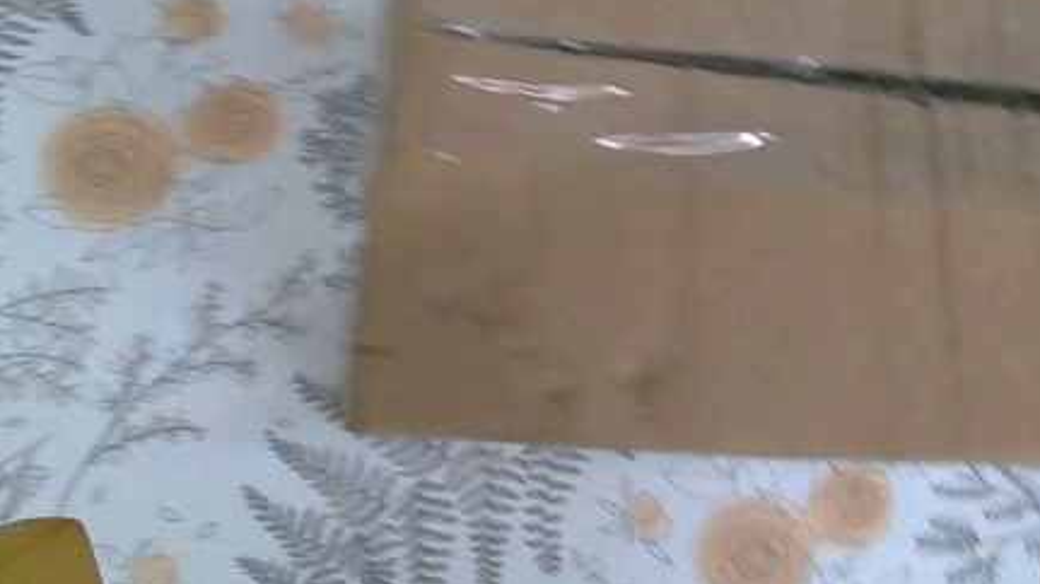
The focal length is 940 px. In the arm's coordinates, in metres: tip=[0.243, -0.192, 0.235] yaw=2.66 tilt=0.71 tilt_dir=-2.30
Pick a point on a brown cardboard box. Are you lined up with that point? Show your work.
Brown cardboard box: pixel (638, 244)
Spot straight below the gripper: (419, 475)
Error right in the picture ≈ 0.026 m
Error up in the picture ≈ 0.043 m
Picture right, in the arm's axes = (cos(yaw), sin(yaw)) = (cos(2.66), sin(2.66)) = (-0.886, 0.463)
Picture up, in the arm's axes = (-sin(yaw), cos(yaw)) = (-0.463, -0.886)
Move = error right × picture right + error up × picture up = 0.026 × (-0.886, 0.463) + 0.043 × (-0.463, -0.886) = (-0.043, -0.026) m
New position = tip + move = (0.243, -0.192) + (-0.043, -0.026) = (0.200, -0.218) m
Length of the move = √((-0.043)² + (-0.026)²) = 0.050 m
Lined up (within 0.02 m)? 0.050 ≥ 0.02, so no
